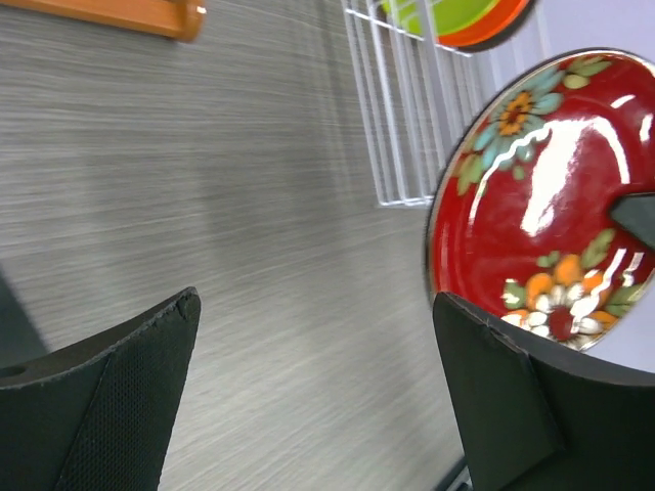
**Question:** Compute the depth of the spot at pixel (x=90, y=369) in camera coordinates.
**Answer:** 77 mm, roughly.

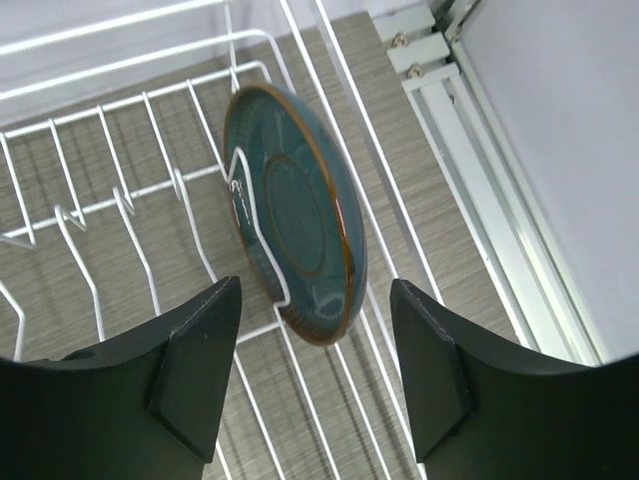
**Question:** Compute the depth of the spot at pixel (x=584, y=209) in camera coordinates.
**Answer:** 311 mm, roughly.

